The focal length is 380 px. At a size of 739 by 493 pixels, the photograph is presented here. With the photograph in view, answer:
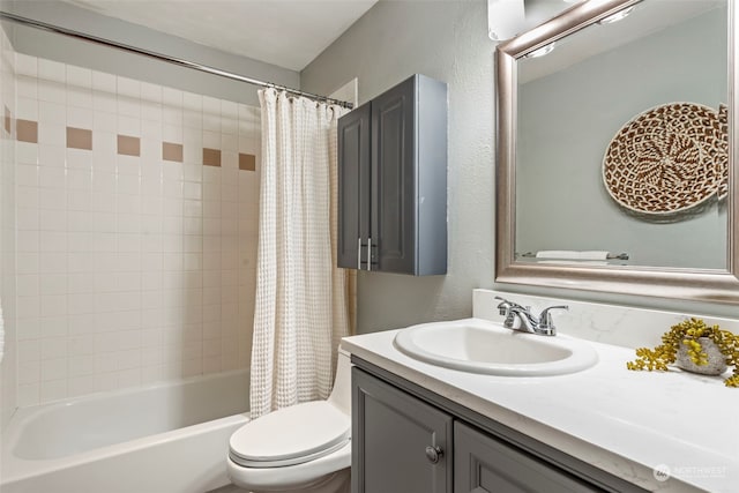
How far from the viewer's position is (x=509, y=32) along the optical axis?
129 centimetres

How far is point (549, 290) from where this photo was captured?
1212 millimetres

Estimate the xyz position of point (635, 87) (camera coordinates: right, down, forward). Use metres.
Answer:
(0.71, -0.42, 1.02)

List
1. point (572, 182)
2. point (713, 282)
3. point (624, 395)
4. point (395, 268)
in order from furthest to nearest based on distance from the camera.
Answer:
point (395, 268) → point (572, 182) → point (713, 282) → point (624, 395)

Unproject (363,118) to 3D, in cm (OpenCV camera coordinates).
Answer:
(-3, -57, 170)

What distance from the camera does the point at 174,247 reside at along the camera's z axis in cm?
232

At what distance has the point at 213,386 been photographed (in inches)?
94.3

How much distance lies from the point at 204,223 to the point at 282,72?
121cm

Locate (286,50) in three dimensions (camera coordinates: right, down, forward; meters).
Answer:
(-0.53, -1.26, 2.46)

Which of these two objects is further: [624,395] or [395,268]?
[395,268]

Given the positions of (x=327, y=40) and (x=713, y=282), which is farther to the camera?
(x=327, y=40)

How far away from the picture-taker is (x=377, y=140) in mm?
1623

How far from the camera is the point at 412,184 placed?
145 centimetres

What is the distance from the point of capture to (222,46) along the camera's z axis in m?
2.44

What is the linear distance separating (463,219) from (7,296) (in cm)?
207

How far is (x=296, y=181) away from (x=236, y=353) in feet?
4.26

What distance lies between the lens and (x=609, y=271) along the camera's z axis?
1.06m

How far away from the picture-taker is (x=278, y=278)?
188 centimetres

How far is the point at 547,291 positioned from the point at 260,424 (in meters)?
1.20

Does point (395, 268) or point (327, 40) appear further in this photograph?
point (327, 40)

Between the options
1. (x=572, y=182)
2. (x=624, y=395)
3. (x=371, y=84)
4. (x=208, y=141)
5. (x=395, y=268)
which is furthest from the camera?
(x=208, y=141)

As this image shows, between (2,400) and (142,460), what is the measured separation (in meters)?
0.76

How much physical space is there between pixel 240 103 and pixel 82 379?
1.87m
